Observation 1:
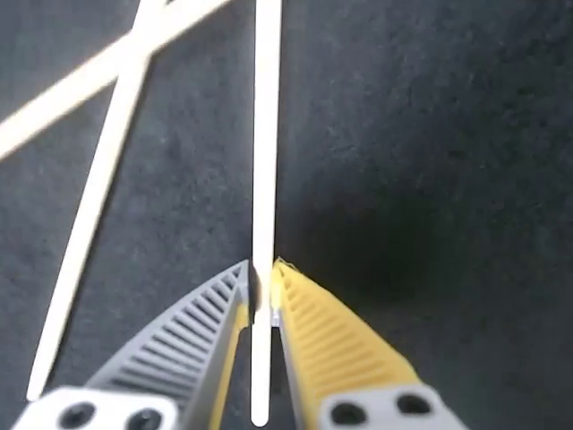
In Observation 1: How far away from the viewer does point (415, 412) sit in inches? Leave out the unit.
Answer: 3.0
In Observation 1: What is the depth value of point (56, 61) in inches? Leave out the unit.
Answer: 3.9
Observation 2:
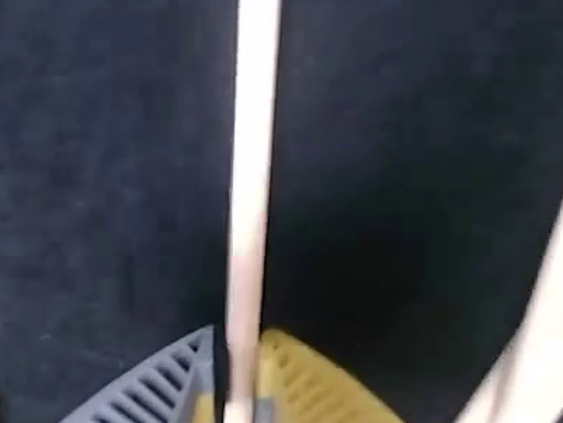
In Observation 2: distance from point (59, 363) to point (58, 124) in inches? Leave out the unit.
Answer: 2.2
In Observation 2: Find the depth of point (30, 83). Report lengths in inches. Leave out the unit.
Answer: 4.6
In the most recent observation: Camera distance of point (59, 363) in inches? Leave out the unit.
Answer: 5.7
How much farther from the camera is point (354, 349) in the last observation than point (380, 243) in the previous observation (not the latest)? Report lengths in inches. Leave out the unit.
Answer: 1.0
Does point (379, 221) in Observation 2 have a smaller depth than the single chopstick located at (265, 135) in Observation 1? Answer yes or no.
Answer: No
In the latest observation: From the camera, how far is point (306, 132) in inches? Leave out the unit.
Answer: 4.7
